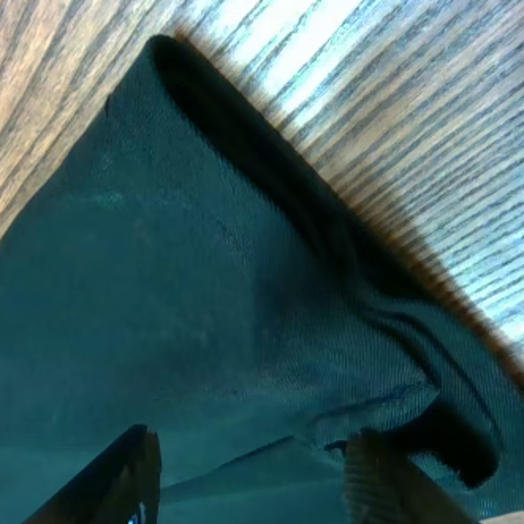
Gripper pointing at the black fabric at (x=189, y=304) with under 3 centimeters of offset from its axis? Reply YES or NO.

YES

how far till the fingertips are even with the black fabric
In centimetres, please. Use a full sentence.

The axial distance from the jaws to the black fabric is 6.6 centimeters.

